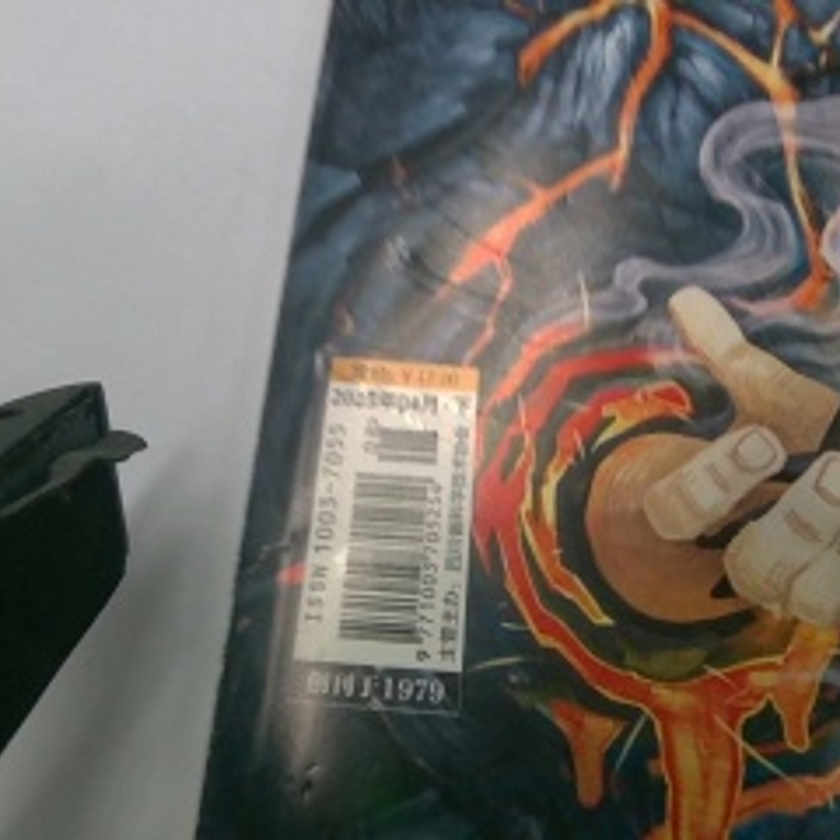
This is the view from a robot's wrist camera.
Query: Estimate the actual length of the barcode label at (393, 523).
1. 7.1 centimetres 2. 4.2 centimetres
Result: 2.
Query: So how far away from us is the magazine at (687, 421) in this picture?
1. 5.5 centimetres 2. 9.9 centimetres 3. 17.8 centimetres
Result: 2.
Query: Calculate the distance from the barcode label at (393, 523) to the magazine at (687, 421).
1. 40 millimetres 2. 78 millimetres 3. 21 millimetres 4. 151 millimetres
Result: 1.
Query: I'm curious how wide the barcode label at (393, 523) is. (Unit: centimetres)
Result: 2.0 centimetres
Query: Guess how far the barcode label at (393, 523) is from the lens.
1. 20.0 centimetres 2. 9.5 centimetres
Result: 2.
